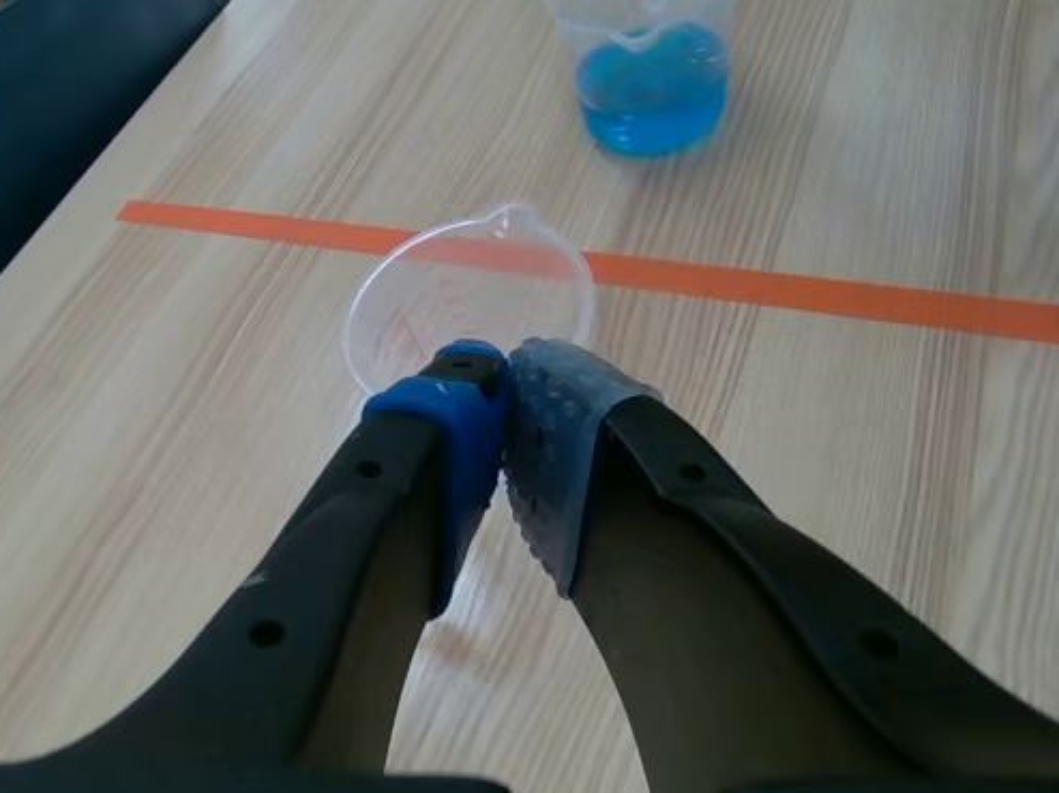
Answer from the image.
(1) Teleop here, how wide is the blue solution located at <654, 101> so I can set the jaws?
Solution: I'd estimate 0.072m.
